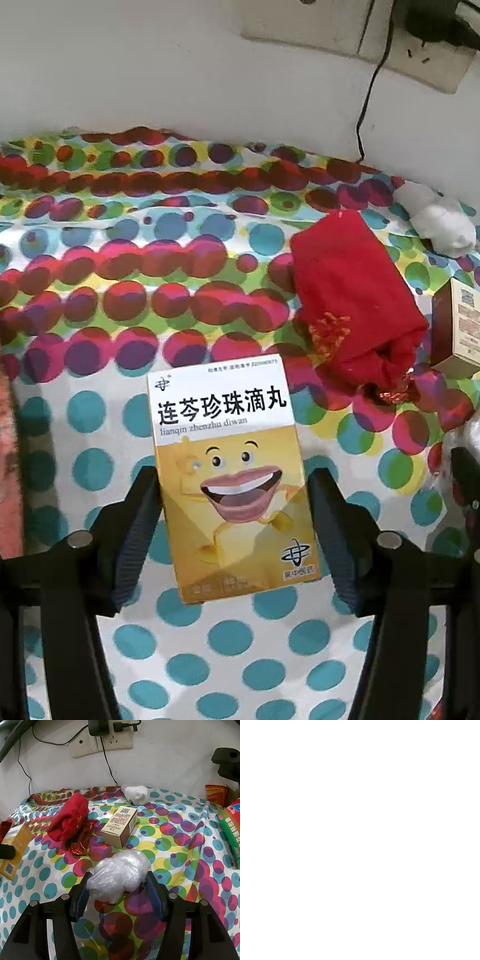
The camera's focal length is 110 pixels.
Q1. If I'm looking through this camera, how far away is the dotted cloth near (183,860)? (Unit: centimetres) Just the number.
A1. 12.8

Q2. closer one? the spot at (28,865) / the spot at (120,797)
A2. spot at (28,865)

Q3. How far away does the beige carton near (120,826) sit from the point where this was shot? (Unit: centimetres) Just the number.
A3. 14.7

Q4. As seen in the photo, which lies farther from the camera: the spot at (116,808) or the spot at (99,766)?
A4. spot at (99,766)

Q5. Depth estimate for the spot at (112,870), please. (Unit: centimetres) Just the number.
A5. 9.9

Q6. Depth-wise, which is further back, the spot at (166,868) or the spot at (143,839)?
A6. spot at (143,839)

